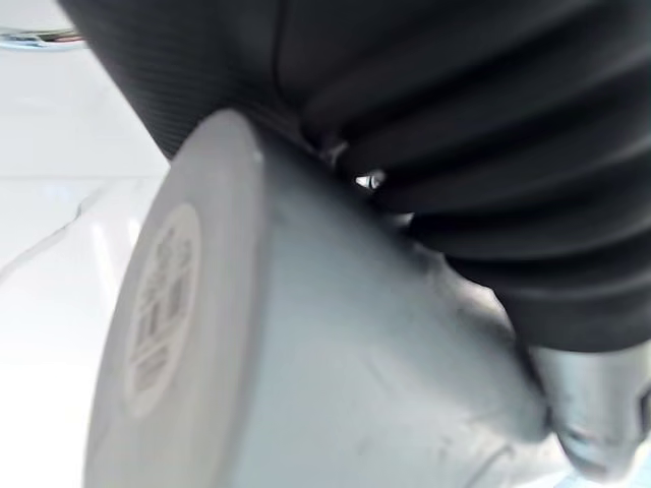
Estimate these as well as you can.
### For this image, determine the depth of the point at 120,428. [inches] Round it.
Its depth is about 3 in.

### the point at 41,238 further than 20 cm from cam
Yes.

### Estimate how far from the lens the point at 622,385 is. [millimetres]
66 mm, roughly.

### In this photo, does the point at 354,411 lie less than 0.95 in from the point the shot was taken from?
No.

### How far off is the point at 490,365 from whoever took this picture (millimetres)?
I'd estimate 72 mm.

